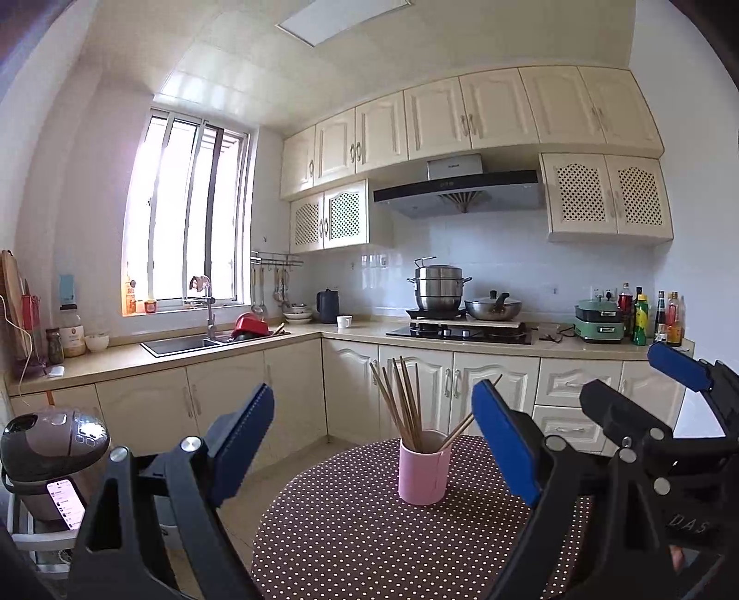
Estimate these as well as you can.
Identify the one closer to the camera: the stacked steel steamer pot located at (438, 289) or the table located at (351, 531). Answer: The table is closest.
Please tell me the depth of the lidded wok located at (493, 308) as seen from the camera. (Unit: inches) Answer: Looks like 56.7 inches.
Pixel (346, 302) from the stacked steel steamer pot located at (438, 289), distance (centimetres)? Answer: The distance is about 107.4 centimetres.
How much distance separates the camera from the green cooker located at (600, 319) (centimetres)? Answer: Looks like 112.7 centimetres.
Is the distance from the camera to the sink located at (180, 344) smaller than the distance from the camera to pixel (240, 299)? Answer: yep
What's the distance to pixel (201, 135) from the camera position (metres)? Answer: About 1.658 metres from the camera.
